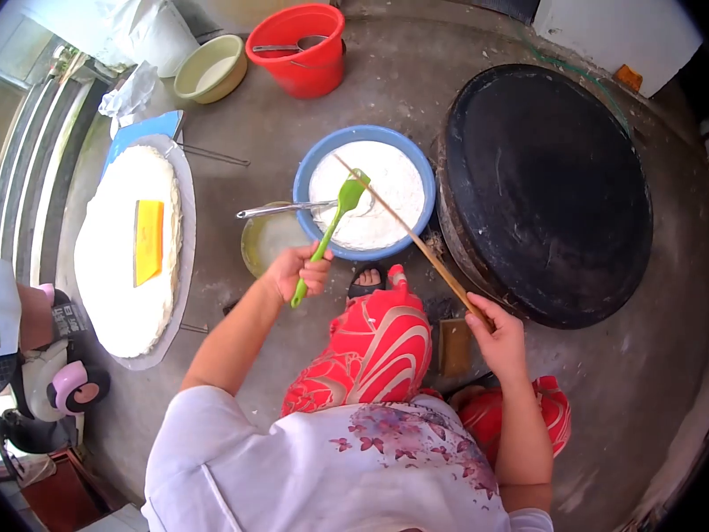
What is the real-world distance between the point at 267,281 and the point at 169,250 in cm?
21.2

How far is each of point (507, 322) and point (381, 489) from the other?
0.846 feet

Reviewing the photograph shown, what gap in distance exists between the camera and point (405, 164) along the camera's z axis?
664 mm

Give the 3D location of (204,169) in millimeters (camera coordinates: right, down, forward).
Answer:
(-550, -349, 850)

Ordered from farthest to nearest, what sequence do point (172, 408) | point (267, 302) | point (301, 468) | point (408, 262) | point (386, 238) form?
point (408, 262) > point (386, 238) > point (267, 302) > point (172, 408) > point (301, 468)

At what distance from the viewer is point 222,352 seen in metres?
0.33

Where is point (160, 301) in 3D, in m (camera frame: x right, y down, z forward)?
(-0.370, 0.073, 0.424)

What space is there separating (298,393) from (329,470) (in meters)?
0.26

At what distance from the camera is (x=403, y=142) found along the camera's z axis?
618 mm

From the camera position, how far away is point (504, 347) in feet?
1.01

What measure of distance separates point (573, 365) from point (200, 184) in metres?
1.47

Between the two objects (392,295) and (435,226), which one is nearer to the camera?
(392,295)

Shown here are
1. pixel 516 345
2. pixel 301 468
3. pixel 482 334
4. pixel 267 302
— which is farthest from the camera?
pixel 267 302

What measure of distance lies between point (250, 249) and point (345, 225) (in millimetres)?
284

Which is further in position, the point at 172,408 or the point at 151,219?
the point at 151,219

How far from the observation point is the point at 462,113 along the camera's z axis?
0.45 metres

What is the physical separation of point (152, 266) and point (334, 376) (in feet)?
1.30

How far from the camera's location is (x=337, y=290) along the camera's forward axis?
0.76m

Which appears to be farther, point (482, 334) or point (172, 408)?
point (482, 334)

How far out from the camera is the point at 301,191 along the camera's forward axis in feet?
2.20

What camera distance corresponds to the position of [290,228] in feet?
2.50

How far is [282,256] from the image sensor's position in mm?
423

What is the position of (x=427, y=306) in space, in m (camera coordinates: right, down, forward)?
(0.190, 0.105, 0.685)
